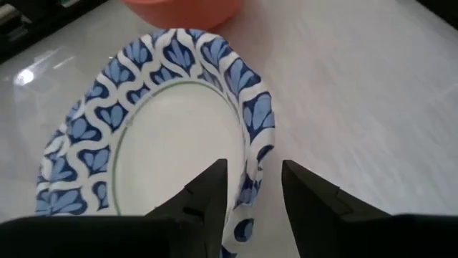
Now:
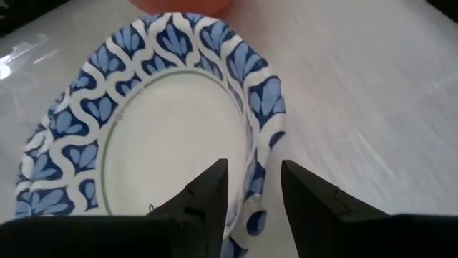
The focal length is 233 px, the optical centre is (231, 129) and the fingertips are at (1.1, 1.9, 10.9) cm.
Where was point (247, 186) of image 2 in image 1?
[238, 195]
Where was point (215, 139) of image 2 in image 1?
[217, 144]
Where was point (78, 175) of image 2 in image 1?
[91, 177]
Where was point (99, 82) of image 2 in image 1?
[111, 92]
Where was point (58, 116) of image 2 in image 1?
[74, 123]
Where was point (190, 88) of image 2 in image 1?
[195, 95]
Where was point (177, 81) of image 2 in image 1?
[182, 90]
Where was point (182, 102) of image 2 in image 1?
[188, 108]
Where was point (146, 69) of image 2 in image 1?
[154, 80]
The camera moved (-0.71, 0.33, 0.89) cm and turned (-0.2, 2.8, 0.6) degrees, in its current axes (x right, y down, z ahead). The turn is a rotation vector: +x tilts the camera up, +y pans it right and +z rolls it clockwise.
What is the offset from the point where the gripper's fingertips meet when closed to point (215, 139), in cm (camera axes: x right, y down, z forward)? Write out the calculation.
Match in image 1: (217, 144)
Lens distortion: small
With the camera's turn undone = (217, 144) rotated by (0.2, -2.8, -0.6) degrees = (206, 143)
Shift in x = 206 − 215 = -9 px, too small to triangulate
Depth ≈ 19.7 cm
Right of the camera = (x − centre x) × depth / focal length = (215 − 231) × 19.7 / 233 = -1.4 cm
Down from the camera = (y − centre y) × depth / focal length = (139 − 129) × 19.7 / 233 = 0.8 cm
From the fingertips = (right, down, depth) − fingertips = (-1.4, 0.8, 19.7) − (1.1, 1.9, 10.9) = (-2.5, -1.1, 8.8) cm
Is that point where the fingertips would close? no
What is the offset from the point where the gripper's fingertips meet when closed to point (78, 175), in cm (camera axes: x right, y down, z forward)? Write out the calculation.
Match in image 1: (91, 177)
Lens distortion: small
With the camera's turn undone = (91, 177) rotated by (0.2, -2.8, -0.6) degrees = (76, 179)
Shift in y = 179 − 175 = 4 px, too small to triangulate
Depth ≈ 19.2 cm
Right of the camera ≈ -12.8 cm
Down from the camera ≈ 3.8 cm
From the fingertips = (right, down, depth) − fingertips = (-12.8, 3.8, 19.2) − (1.1, 1.9, 10.9) = (-13.9, 1.9, 8.3) cm
Is that point where the fingertips would close? no
